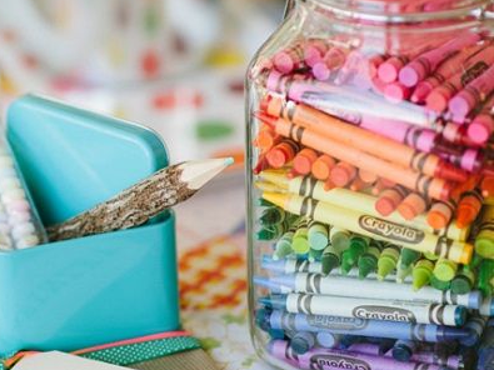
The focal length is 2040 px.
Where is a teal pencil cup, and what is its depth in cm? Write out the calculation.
Pixel: (70, 268)
Opposite edges: (53, 348), (90, 113)
Apparent size = sqrt((90 - 53)^2 + (348 - 113)^2) = 238 px
Actual size: about 10.1 cm
Distance from the camera = focal length * actual size / apparent size = 2040 * 10.1 / 238 = 86.6 cm
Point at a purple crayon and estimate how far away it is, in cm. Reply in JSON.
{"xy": [374, 366], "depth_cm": 83.5}
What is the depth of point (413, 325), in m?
0.815
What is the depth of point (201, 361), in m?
0.870
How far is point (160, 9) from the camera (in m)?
1.107
